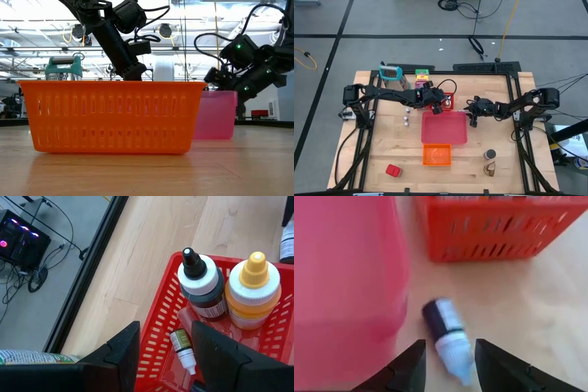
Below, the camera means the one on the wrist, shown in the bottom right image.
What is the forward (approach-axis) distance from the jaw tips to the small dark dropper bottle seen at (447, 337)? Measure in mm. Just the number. 7
